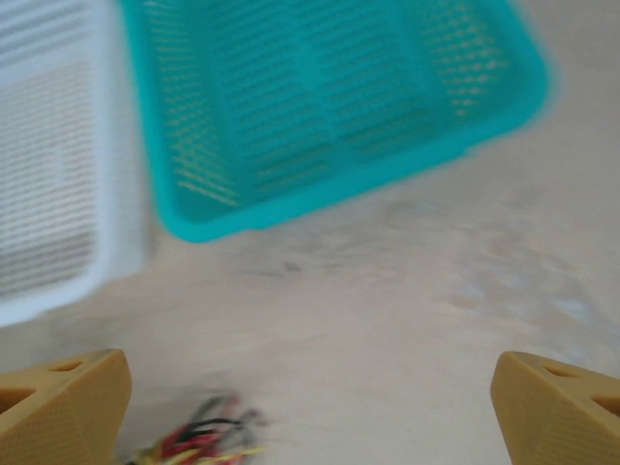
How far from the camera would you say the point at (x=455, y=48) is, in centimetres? 30.0
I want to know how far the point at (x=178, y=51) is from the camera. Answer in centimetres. 33.2
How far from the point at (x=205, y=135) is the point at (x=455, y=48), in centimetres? 22.0
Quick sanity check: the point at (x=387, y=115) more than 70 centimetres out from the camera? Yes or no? No.
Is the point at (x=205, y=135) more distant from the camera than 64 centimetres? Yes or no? No.
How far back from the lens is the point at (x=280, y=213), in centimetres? 23.6
